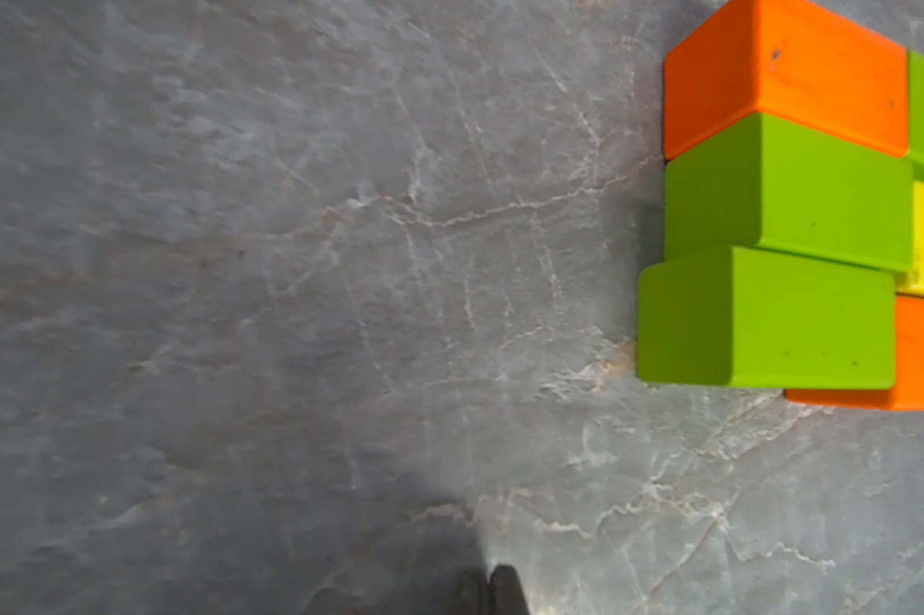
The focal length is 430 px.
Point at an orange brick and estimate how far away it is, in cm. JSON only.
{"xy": [779, 58], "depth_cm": 9.9}
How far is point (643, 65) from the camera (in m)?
0.123
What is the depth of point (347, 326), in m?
0.093
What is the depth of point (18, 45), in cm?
7.5
